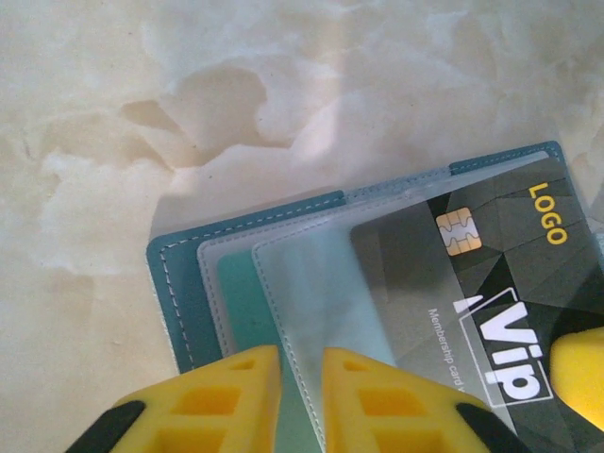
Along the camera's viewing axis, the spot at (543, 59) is 6 in out.
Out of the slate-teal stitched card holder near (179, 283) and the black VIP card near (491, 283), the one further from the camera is the black VIP card.
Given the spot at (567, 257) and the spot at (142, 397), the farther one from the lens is the spot at (567, 257).
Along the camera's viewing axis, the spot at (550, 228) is 5 in out.
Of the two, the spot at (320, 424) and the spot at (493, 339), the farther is the spot at (493, 339).
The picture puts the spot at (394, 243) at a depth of 5 in.
